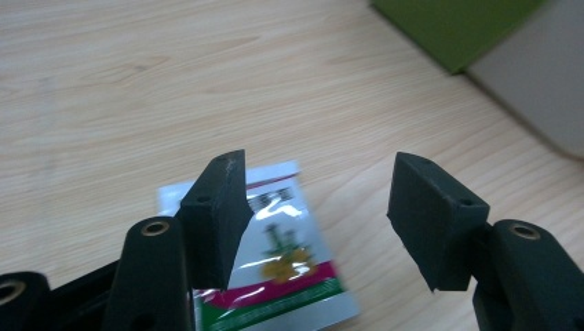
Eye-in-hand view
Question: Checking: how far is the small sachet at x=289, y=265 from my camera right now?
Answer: The depth of the small sachet at x=289, y=265 is 12.5 centimeters.

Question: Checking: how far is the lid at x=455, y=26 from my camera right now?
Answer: The depth of the lid at x=455, y=26 is 19.9 centimeters.

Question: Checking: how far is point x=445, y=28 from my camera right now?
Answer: The depth of point x=445, y=28 is 20.6 centimeters.

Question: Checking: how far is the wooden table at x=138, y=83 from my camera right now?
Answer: The depth of the wooden table at x=138, y=83 is 20.5 centimeters.

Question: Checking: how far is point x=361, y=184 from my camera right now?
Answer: The depth of point x=361, y=184 is 16.0 centimeters.

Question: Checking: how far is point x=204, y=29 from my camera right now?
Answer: The depth of point x=204, y=29 is 24.8 centimeters.

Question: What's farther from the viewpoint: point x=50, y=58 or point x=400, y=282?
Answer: Measured from the camera, the farther of point x=50, y=58 and point x=400, y=282 is point x=50, y=58.

